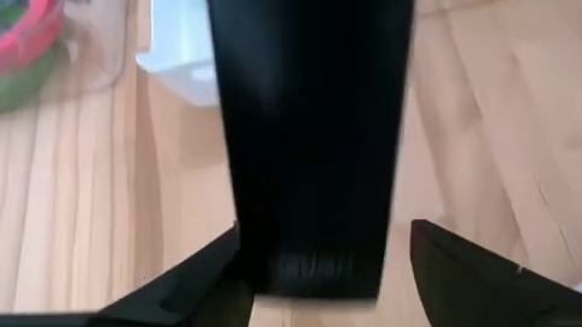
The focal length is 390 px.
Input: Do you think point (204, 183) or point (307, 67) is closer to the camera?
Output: point (307, 67)
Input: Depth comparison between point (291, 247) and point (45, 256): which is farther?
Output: point (45, 256)
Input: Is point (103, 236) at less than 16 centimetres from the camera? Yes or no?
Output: no
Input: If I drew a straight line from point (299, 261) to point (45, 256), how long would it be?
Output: 37.2 centimetres
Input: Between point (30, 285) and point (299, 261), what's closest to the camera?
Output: point (299, 261)
